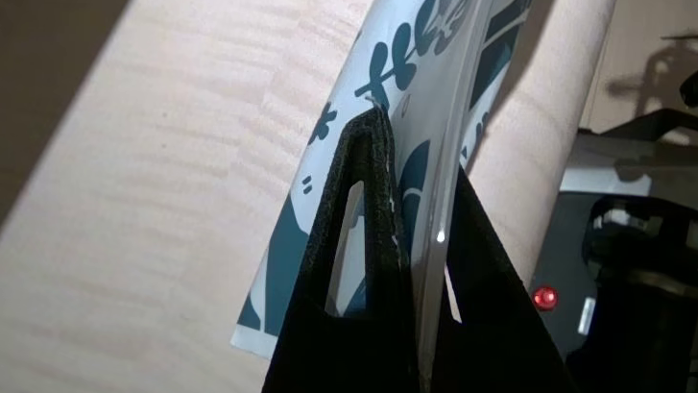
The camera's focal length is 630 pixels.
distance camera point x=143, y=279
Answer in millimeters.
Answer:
Point x=143, y=279 sits about 248 millimeters away.
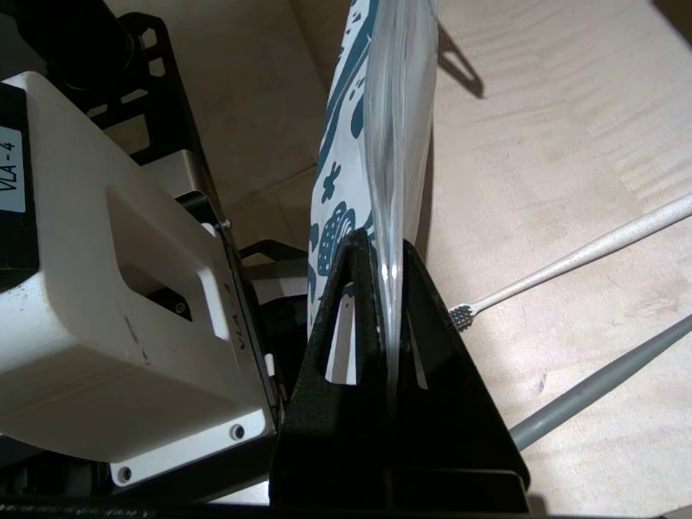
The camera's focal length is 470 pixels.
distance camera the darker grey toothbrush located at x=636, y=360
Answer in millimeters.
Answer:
The darker grey toothbrush located at x=636, y=360 sits about 233 millimeters away.
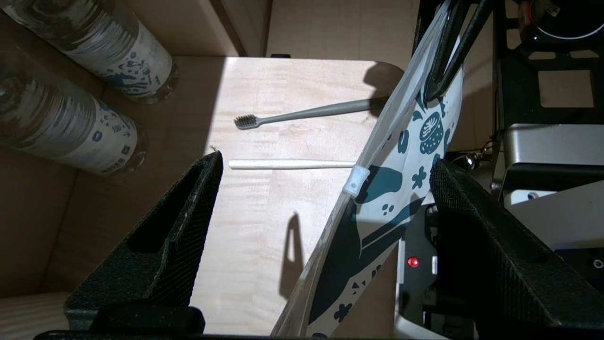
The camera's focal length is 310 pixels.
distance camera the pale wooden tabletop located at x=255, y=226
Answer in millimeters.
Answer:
The pale wooden tabletop located at x=255, y=226 sits about 305 millimeters away.
